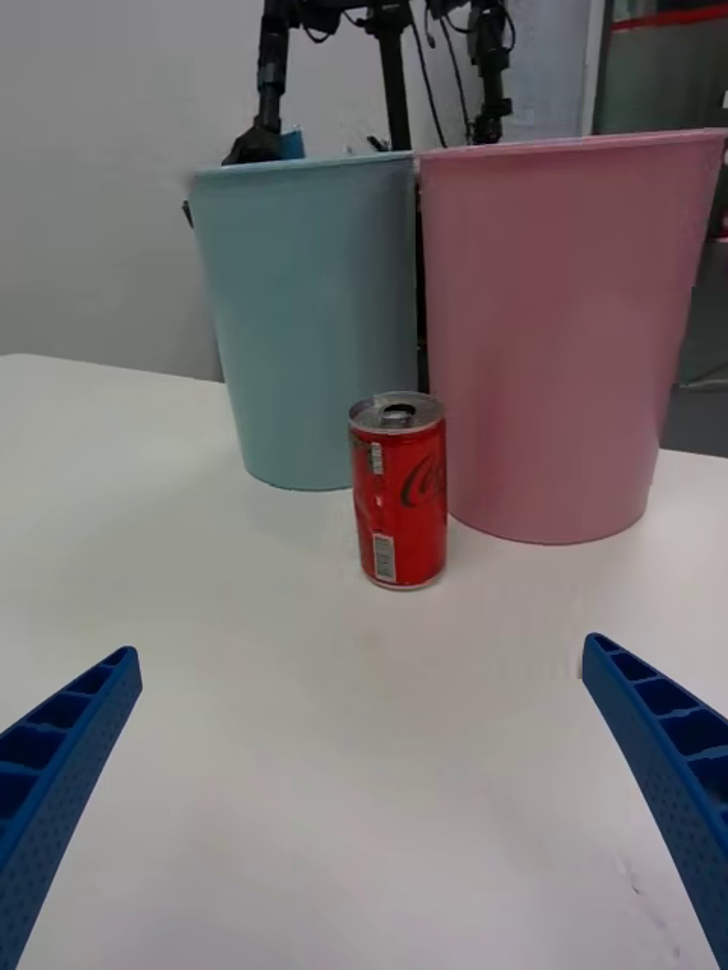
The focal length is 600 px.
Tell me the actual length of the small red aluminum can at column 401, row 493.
11.2 centimetres
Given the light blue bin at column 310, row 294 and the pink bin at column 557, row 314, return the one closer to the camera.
The pink bin
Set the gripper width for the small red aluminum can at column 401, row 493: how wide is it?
4.9 centimetres
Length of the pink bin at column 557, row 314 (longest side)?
22.1 centimetres
